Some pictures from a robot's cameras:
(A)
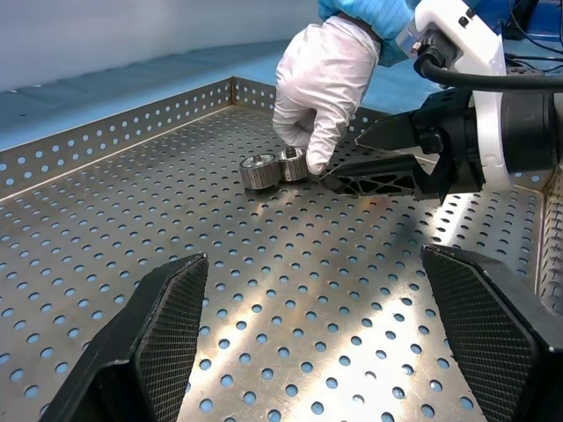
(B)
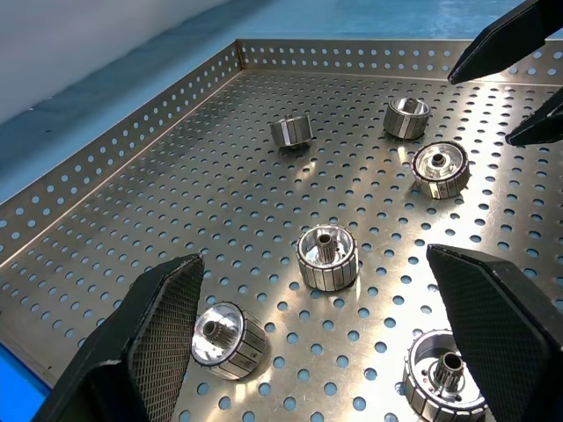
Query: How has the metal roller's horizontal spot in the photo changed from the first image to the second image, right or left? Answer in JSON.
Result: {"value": "right"}
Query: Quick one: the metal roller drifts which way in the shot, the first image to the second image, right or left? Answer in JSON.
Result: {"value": "right"}
